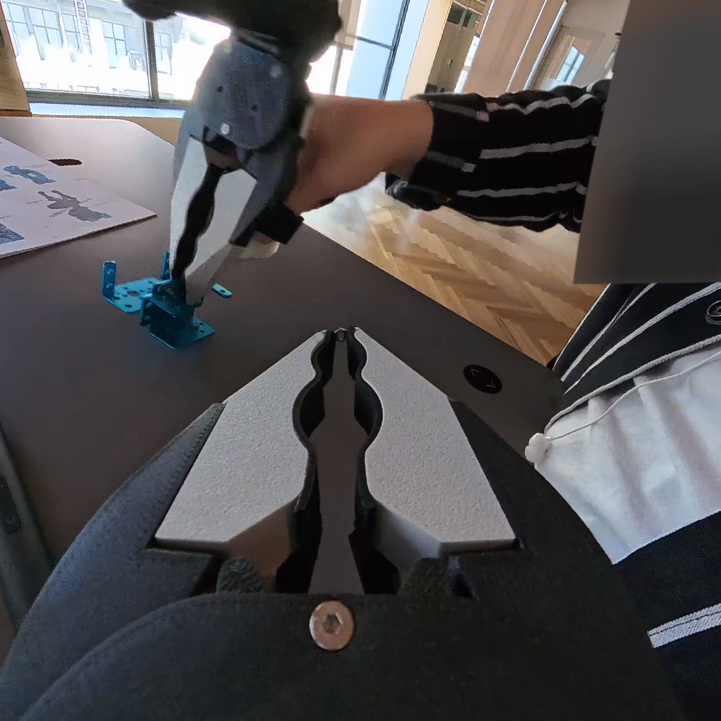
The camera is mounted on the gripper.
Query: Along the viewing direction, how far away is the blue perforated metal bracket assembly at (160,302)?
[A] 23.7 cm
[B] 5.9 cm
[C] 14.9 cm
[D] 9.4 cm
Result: A
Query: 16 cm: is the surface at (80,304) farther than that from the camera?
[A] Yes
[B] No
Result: A
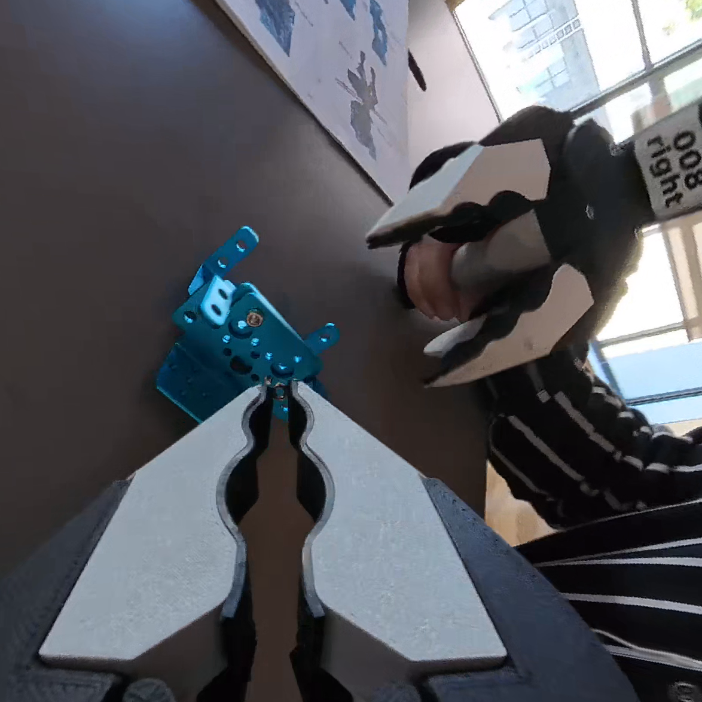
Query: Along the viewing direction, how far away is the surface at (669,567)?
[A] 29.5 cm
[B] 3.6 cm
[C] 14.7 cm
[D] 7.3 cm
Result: A
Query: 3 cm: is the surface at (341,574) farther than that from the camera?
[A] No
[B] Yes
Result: B
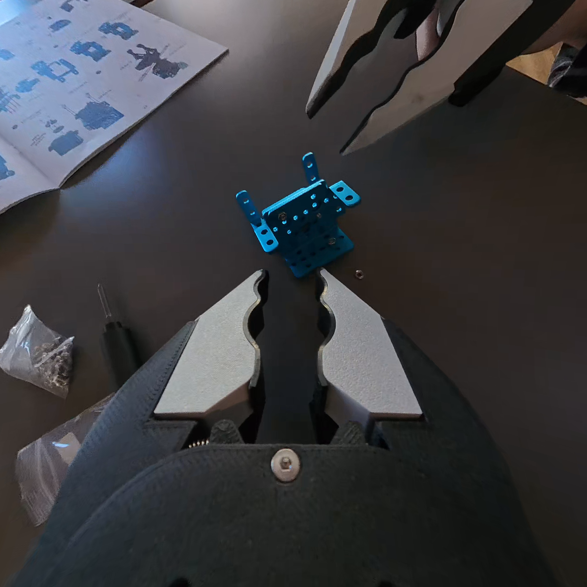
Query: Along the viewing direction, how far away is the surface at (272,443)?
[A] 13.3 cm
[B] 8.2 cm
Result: A
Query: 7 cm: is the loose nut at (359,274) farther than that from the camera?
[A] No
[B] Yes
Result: B
